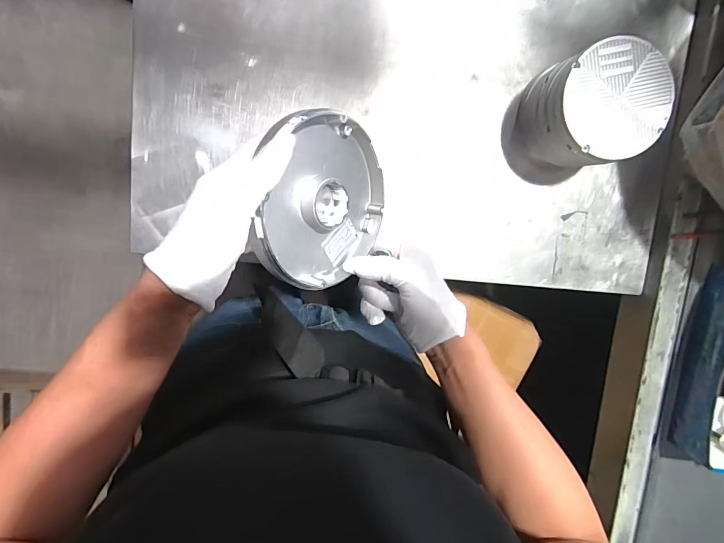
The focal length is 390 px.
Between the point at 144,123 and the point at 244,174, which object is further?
the point at 144,123

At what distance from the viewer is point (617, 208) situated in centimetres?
64.2

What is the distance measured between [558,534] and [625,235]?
0.51m

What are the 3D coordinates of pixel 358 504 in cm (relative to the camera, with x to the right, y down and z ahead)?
(-0.2, 11.8, 20.0)

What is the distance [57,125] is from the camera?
49.49 inches

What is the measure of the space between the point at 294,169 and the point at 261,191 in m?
0.05

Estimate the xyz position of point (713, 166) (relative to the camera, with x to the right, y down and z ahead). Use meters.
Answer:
(0.467, -0.139, 0.524)

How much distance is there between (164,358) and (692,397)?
778 millimetres

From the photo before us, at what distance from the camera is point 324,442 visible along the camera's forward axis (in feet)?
0.77

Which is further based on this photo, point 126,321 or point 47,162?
point 47,162

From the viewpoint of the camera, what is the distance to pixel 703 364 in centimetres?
62.7

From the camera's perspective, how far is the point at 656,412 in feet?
2.19

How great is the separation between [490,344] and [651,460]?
0.34 meters

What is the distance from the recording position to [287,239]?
1.011 ft

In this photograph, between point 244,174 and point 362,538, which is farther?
point 244,174

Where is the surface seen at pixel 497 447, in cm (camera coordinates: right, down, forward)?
(12.1, 15.7, 35.2)

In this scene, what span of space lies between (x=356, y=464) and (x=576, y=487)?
0.25 meters

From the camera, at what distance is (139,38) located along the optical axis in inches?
20.86

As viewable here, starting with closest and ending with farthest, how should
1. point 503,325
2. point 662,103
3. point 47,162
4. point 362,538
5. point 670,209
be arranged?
point 362,538
point 662,103
point 670,209
point 503,325
point 47,162

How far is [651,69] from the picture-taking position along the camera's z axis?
48.5 cm

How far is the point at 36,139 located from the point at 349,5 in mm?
1214

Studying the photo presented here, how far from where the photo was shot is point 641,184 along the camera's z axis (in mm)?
641

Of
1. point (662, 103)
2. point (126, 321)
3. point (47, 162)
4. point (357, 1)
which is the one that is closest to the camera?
point (126, 321)
